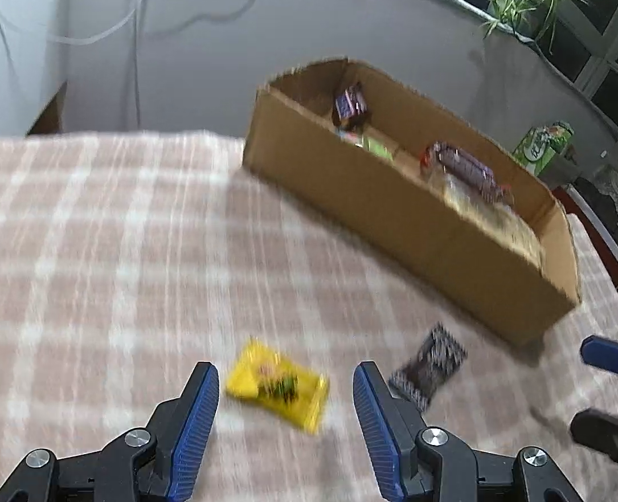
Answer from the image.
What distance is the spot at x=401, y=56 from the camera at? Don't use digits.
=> twenty-four inches
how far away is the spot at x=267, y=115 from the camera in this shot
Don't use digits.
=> eight inches
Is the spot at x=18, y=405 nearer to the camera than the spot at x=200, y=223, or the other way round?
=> the spot at x=18, y=405
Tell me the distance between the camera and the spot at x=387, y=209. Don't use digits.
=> eight inches
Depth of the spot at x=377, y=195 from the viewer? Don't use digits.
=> eight inches
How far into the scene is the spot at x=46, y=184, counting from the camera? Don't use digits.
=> seven inches
